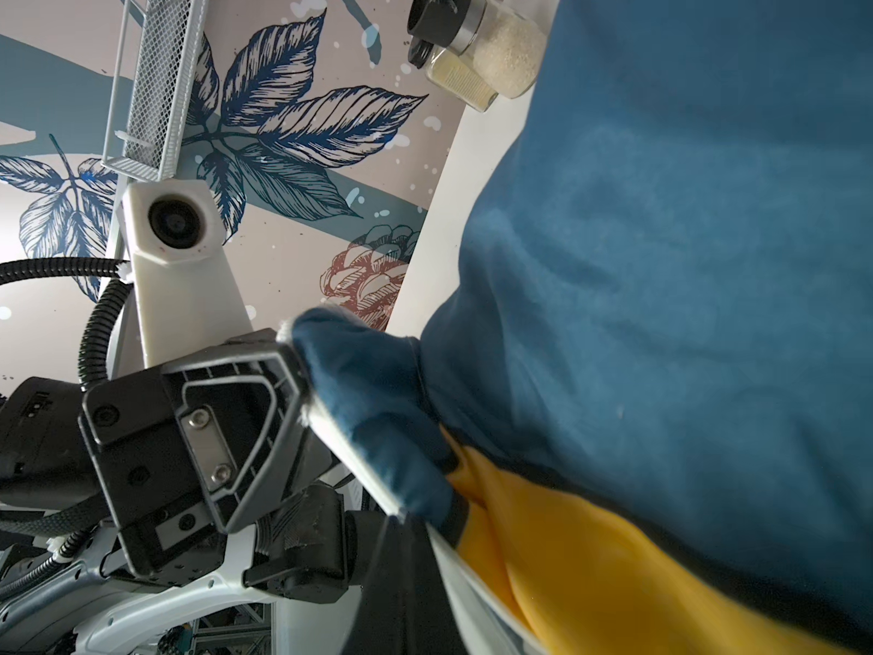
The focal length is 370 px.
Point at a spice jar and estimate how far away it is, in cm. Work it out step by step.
Location: (452, 76)
Edges: (410, 44), (492, 102)
Span in pixels = sqrt((492 - 410)^2 + (102 - 44)^2) = 100 px
True span: about 11.0 cm
Distance from the camera = focal length * true span / span in pixels = 370 * 11.0 / 100 = 40.7 cm
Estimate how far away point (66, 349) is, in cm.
52.1
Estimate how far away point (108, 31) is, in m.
0.416
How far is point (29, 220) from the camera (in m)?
0.463
